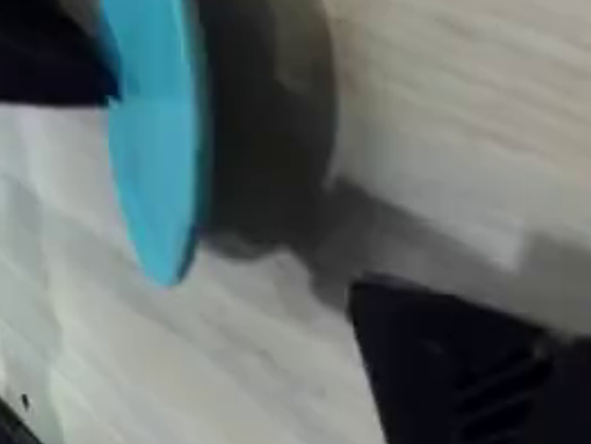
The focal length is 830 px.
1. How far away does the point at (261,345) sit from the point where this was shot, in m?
Around 0.275 m.
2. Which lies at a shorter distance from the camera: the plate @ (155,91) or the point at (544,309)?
The point at (544,309).
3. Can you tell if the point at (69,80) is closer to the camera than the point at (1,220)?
Yep.
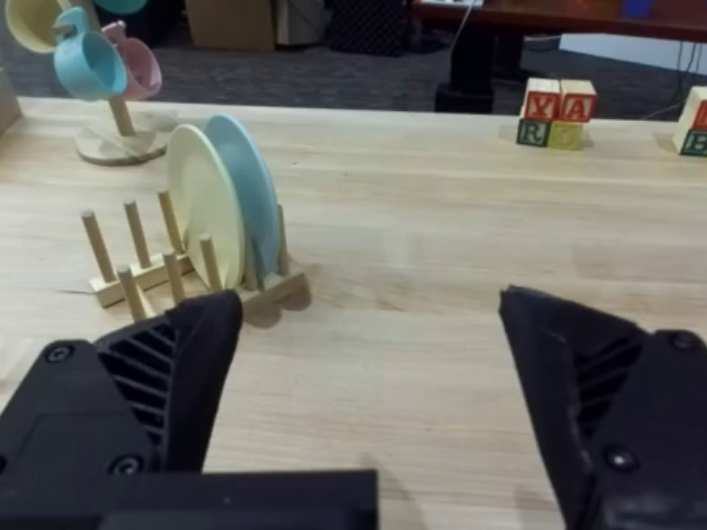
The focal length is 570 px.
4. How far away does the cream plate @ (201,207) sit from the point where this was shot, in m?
Around 0.382 m.
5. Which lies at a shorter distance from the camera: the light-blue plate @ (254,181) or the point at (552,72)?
The light-blue plate @ (254,181).
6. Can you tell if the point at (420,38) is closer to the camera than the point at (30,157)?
Nope.
